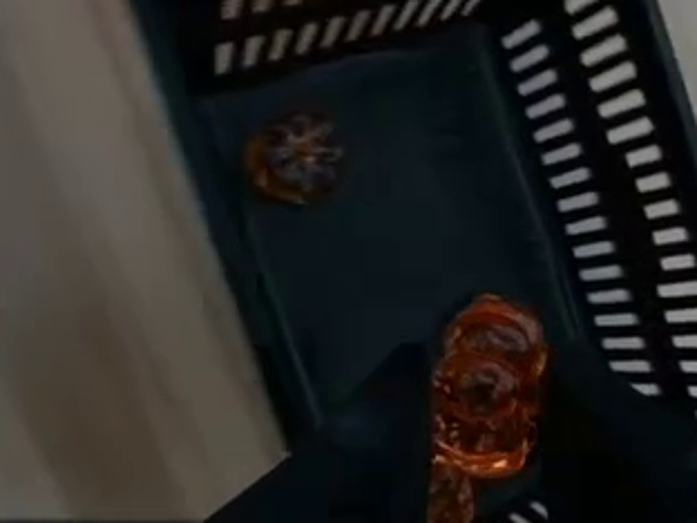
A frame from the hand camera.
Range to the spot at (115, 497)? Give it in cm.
17.2
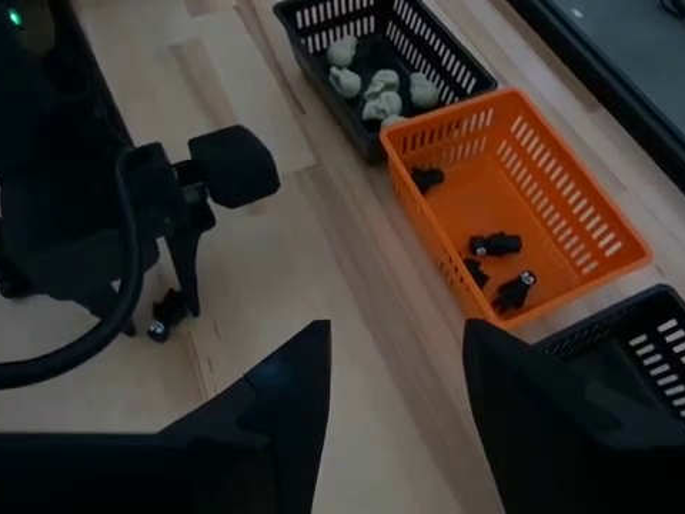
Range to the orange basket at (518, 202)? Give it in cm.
35.2
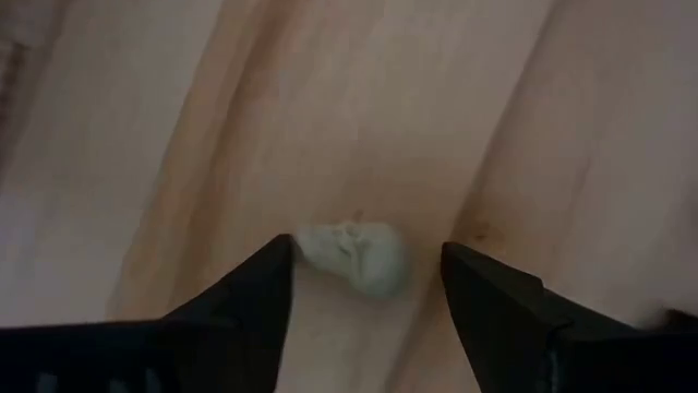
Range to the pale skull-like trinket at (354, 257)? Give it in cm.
10.2
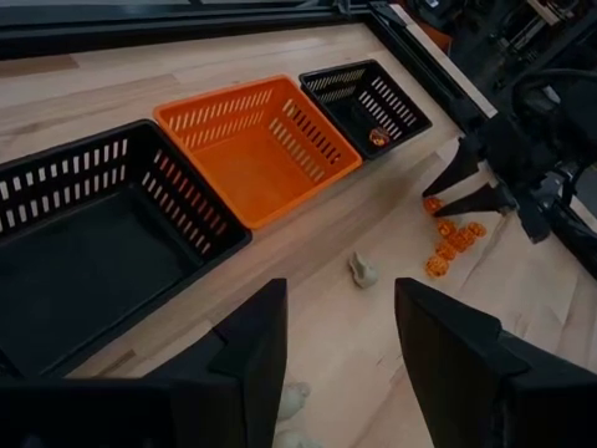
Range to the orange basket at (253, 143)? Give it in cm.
39.6
